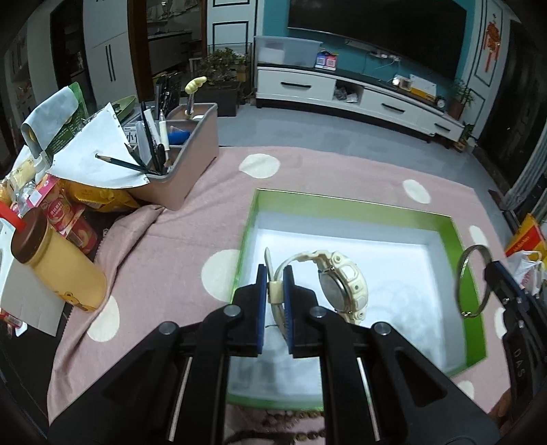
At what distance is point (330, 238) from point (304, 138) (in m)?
1.17

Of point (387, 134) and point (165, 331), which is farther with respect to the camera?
point (387, 134)

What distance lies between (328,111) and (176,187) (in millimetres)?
1637

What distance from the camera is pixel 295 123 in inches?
56.46

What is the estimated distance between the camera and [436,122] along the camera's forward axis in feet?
4.46

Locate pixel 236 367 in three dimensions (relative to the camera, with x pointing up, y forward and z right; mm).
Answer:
(-150, 168, -37)

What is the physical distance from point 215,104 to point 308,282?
310mm

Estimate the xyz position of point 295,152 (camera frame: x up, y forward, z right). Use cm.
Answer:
(12.4, 38.8, 4.1)

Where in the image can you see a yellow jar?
(57, 270)

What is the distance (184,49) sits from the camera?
2344 millimetres

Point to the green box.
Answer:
(456, 241)

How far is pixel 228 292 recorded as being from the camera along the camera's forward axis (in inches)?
8.81

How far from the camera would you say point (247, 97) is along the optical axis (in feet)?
5.18

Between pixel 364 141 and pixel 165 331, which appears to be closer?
pixel 165 331

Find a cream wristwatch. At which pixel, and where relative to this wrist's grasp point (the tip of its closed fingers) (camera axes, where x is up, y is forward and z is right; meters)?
(343, 289), offset (-0.007, -0.018, 0.041)

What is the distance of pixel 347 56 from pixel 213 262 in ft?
6.47

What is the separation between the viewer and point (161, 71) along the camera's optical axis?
2119mm

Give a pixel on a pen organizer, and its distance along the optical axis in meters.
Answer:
(191, 150), 0.288 meters

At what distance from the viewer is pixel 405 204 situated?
0.33 metres

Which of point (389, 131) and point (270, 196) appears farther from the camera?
point (389, 131)

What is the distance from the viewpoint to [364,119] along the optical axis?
154.7 cm
